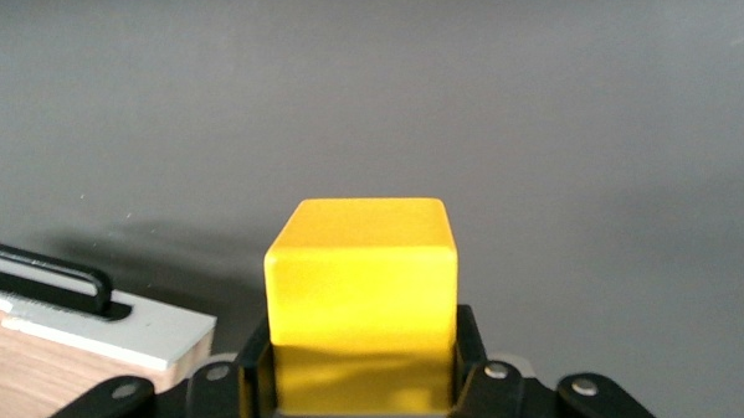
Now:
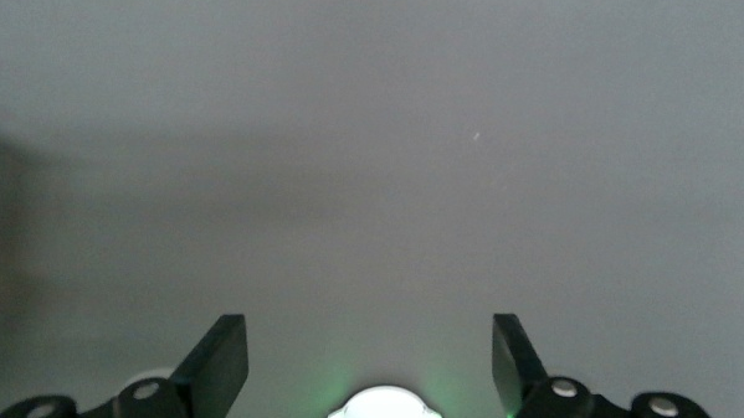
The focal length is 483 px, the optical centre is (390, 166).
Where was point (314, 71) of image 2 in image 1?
[656, 165]
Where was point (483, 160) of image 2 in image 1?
out of view
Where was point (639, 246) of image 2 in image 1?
out of view
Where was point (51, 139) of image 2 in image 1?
hidden
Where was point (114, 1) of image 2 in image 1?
[414, 119]
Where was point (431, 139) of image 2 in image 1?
out of view
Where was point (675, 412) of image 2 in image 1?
on the gripper
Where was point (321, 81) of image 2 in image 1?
[664, 176]
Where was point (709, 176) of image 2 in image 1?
out of view
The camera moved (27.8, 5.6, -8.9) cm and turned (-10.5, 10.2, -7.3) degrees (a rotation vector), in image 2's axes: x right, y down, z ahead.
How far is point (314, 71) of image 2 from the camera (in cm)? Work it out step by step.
Same point in image 1: (656, 165)
Lens distortion: small
Corrected for the turn = (656, 165) rotated by (10.5, -10.2, 7.3) degrees = (559, 106)
Shift in x = 559 - 314 = 245 px
Pixels from centre = 559 - 390 = 169 px
Depth = (focal length × move right - pixels from centre × move ahead) / shift = (483 × 27.8 - 169 × (-8.9)) / 245 = (13427.4 - (-1504.1)) / 245 = 14931.5 / 245 = 60.9 cm
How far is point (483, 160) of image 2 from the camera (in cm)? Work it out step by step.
Same point in image 1: out of view, so can't triangulate
Depth ≈ 65.3 cm
